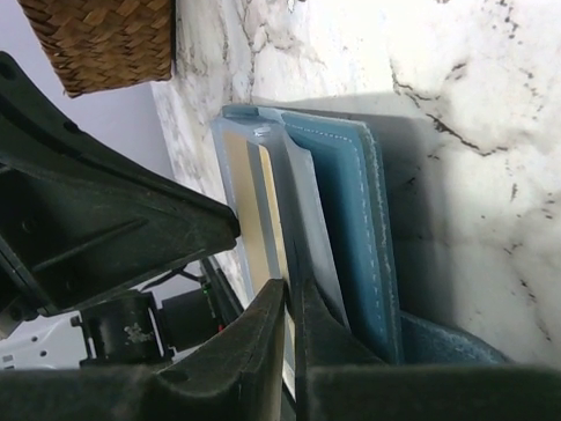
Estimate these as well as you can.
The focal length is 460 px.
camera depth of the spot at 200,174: 39.5 cm
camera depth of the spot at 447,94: 7.1 cm
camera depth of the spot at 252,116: 17.3 cm
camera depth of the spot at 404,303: 10.4 cm
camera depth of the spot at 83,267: 19.6 cm
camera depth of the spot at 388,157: 9.4 cm
